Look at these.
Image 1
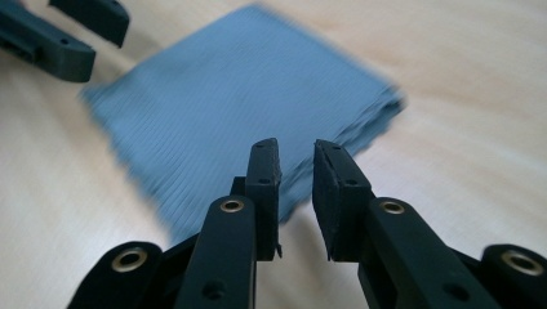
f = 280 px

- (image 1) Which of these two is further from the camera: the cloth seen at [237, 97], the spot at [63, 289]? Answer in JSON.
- {"value": "cloth seen at [237, 97]"}
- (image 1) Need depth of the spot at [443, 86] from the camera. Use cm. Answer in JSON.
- {"value_cm": 15.7}
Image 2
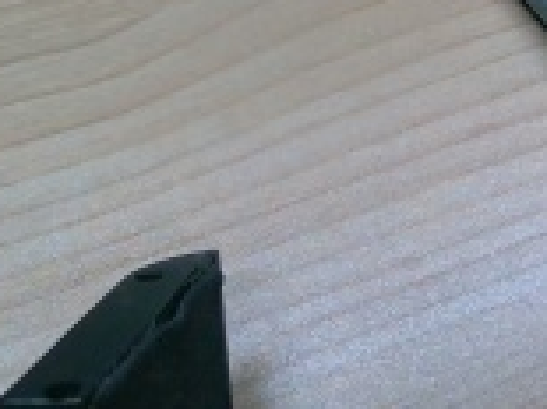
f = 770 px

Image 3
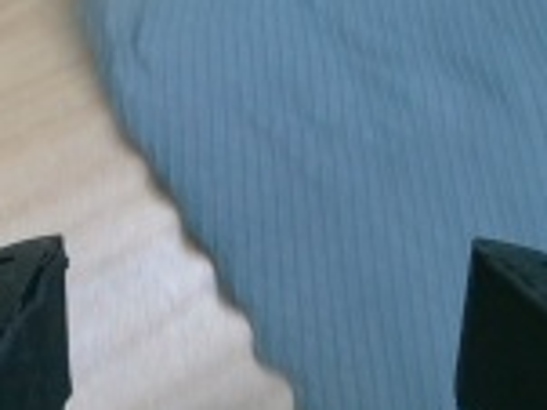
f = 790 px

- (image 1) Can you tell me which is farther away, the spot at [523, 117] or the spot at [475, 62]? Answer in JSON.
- {"value": "spot at [475, 62]"}
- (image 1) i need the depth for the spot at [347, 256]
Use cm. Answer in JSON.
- {"value_cm": 7.7}
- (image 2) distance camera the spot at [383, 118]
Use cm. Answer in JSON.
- {"value_cm": 13.1}
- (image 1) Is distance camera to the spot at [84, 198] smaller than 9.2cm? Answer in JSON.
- {"value": false}
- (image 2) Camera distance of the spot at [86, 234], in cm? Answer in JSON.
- {"value_cm": 12.4}
